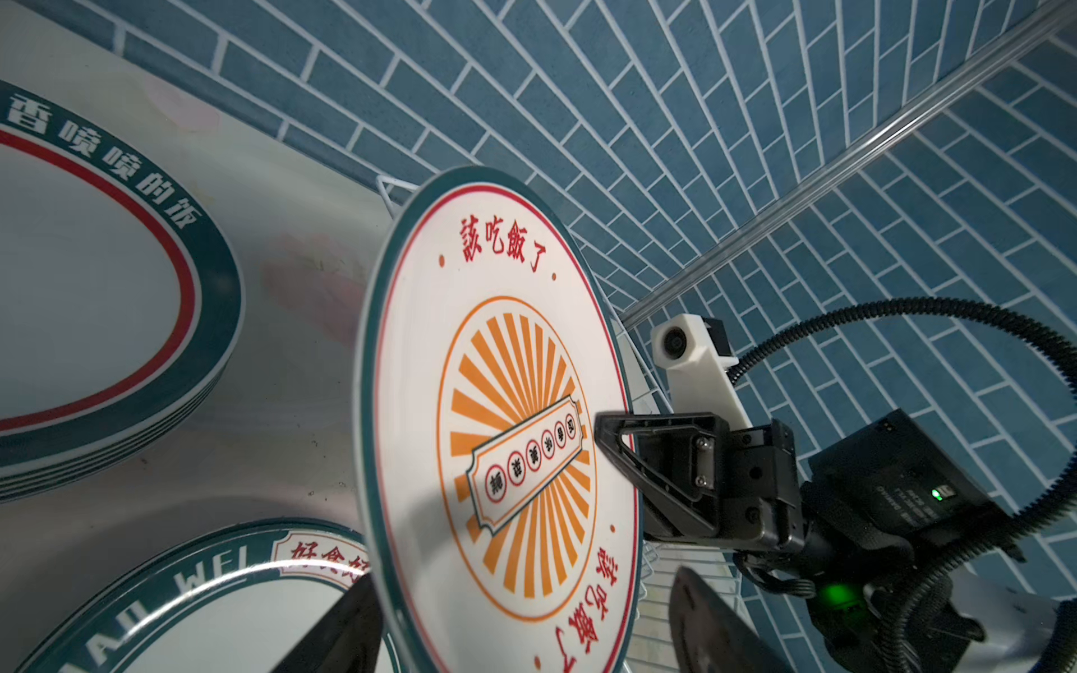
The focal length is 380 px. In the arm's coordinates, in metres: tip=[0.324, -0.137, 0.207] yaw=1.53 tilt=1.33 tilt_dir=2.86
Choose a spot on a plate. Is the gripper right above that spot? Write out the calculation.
Plate: at (502, 512)
Spot straight below the gripper: (484, 599)
Gap right in the picture ≈ 0.006 m
Gap up in the picture ≈ 0.024 m
Picture right, in the arm's axes = (cos(yaw), sin(yaw)) = (cos(1.53), sin(1.53)) = (0.041, 0.999)
Picture up, in the arm's axes = (-sin(yaw), cos(yaw)) = (-0.999, 0.041)
Move = gap right × picture right + gap up × picture up = 0.006 × (0.041, 0.999) + 0.024 × (-0.999, 0.041) = (-0.024, 0.007) m
New position = tip + move = (0.324, -0.137) + (-0.024, 0.007) = (0.300, -0.130) m
Distance to move = √((-0.024)² + 0.007²) = 0.025 m
Lined up (within 0.02 m)? 0.025 ≥ 0.02, so no
